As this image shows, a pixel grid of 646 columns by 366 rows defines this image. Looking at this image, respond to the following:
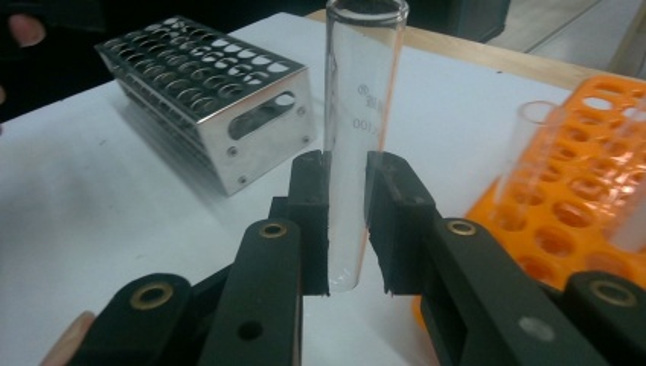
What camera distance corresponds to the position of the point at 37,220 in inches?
11.05

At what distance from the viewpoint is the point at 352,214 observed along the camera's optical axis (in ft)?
0.297

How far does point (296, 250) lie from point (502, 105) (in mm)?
325

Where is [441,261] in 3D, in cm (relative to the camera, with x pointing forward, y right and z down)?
(6.8, 2.4, 1.6)

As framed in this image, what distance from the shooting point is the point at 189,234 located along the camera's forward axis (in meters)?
0.251

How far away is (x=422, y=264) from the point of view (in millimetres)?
80

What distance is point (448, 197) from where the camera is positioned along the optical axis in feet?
0.816

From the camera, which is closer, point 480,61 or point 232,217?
point 232,217

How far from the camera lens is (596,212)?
16.6cm

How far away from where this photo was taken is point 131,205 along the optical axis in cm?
28.1

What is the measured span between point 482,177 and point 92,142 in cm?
38.9

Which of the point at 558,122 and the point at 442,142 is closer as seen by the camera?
the point at 558,122

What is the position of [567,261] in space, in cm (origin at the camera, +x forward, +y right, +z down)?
(15.0, 11.2, 3.6)

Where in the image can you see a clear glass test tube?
(358, 130)

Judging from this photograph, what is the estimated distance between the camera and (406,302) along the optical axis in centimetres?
19.5

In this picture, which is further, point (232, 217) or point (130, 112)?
point (130, 112)

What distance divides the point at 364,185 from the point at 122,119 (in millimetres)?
392

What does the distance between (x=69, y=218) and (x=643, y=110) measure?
439 millimetres
